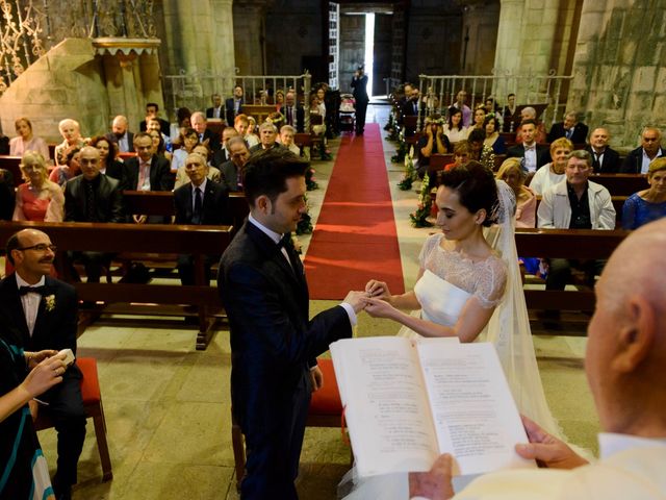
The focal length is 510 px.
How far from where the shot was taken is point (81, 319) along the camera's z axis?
4.63 meters

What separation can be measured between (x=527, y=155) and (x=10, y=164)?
700 cm

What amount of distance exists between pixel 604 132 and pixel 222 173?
488 cm

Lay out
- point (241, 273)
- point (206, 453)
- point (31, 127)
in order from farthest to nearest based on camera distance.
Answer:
1. point (31, 127)
2. point (206, 453)
3. point (241, 273)

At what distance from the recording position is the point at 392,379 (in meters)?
1.55

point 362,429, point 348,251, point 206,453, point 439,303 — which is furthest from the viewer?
point 348,251

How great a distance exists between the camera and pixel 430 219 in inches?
262

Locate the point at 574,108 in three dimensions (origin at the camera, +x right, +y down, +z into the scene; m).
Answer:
(4.53, -2.64, 9.55)

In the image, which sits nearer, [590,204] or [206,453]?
[206,453]

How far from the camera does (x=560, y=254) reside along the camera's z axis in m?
4.24

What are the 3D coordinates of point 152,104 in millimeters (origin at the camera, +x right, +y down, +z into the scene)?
(-3389, -2725, 9578)

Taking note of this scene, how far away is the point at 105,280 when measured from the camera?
558 cm

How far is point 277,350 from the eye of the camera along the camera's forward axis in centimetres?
199

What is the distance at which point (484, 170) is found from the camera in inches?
96.0

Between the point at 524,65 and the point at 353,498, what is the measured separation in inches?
516

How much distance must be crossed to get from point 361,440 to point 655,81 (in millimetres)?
8460

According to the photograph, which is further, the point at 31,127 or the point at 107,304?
the point at 31,127

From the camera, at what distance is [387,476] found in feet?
7.27

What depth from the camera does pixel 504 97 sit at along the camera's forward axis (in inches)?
513

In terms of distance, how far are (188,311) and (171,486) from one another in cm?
206

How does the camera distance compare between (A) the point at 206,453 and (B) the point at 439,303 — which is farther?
(A) the point at 206,453

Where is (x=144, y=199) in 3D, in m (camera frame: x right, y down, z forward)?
(-2.06, -0.55, 5.56)

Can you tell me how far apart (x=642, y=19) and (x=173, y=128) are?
28.0ft
